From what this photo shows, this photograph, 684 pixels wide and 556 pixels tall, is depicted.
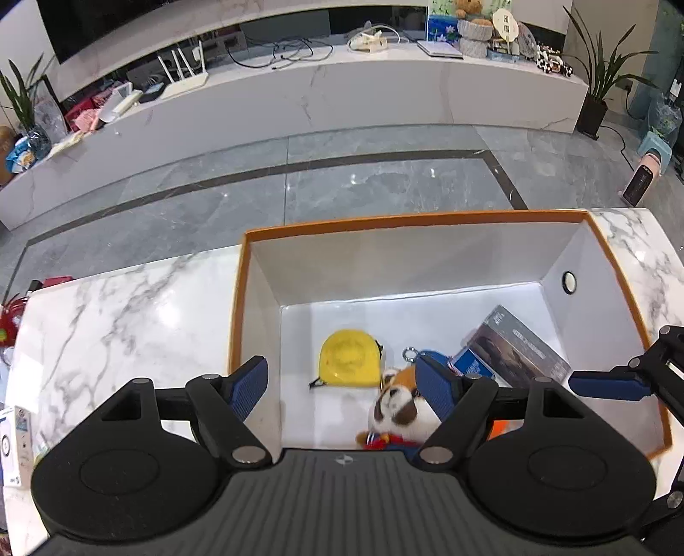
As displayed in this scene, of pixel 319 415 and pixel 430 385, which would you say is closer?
pixel 430 385

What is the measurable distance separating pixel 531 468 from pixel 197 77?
144.8 centimetres

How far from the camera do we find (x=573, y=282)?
0.254 metres

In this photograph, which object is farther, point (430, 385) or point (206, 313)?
point (206, 313)

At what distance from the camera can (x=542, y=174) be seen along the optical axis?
3.375 ft

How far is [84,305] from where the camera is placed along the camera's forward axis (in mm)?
340

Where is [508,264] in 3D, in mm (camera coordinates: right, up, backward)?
(157, 21, -277)

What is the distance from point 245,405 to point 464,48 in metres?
1.468

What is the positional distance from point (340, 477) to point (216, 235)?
1.008 m

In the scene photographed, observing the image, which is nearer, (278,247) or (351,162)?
(278,247)

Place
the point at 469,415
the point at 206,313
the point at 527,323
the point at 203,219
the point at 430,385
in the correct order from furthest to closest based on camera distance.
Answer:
the point at 203,219 > the point at 206,313 > the point at 527,323 > the point at 430,385 > the point at 469,415

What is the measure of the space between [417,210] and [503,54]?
898mm

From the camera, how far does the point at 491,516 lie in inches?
1.58

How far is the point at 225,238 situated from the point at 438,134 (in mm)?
927

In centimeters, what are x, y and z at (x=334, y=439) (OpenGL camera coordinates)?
(-0.8, -12.9, -24.7)

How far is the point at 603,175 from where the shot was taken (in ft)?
3.422

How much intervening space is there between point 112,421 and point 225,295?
279 millimetres

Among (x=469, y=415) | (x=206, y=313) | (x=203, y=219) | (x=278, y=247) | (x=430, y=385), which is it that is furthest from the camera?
(x=203, y=219)

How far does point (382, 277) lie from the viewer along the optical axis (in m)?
0.282

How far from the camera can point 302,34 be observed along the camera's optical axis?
105.6cm

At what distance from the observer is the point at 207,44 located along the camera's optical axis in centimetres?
94.9

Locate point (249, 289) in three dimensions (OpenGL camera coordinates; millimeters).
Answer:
(-68, -3, -222)

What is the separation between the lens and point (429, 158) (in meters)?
1.082
